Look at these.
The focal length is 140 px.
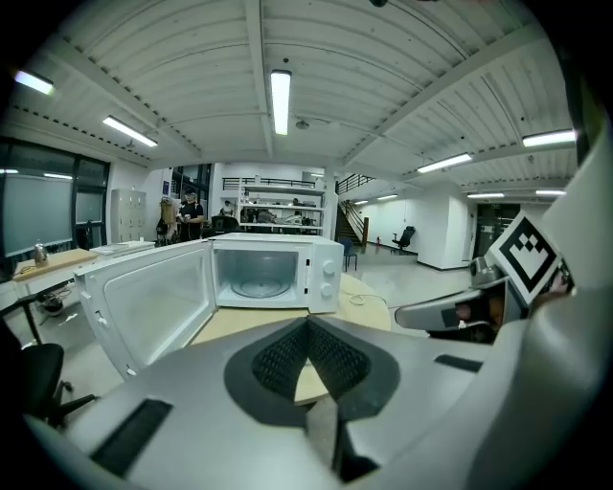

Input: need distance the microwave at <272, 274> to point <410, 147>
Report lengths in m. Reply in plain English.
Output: About 3.6 m, straight-line.
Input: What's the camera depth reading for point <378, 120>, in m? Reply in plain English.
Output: Maybe 1.8 m.
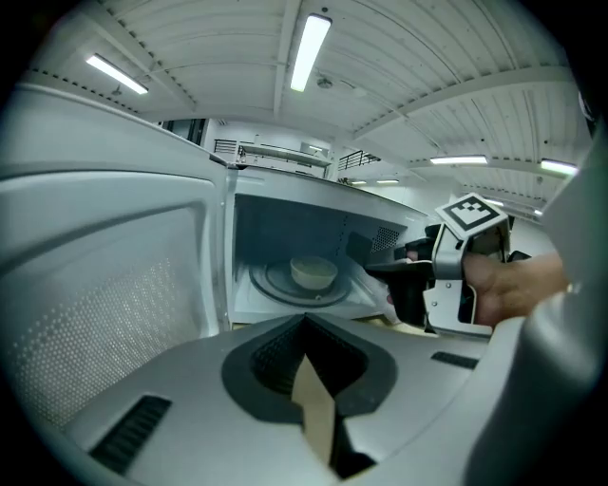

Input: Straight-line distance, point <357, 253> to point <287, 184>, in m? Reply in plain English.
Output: approx 0.3 m
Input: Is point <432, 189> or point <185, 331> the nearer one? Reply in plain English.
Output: Point <185, 331> is the nearer one.
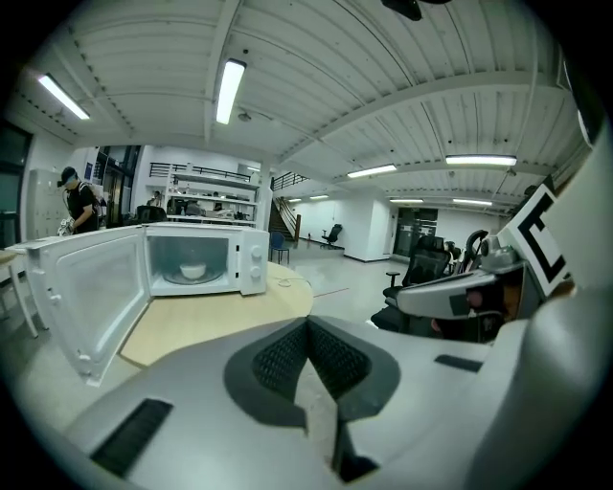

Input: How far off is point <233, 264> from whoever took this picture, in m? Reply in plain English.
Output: Point <233, 264> sits about 0.5 m away.
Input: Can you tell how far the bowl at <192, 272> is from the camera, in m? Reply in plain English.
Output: It's about 0.4 m away.
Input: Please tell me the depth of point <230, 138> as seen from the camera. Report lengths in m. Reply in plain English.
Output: About 2.7 m.
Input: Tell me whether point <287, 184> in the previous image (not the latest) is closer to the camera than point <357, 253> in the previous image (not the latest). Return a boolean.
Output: true
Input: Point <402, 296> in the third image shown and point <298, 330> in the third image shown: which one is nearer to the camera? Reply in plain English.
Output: It's point <298, 330> in the third image shown.
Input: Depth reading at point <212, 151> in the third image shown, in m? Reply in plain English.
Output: The depth is 2.7 m.
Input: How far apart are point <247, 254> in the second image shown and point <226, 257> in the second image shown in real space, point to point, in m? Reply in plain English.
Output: Around 0.2 m.
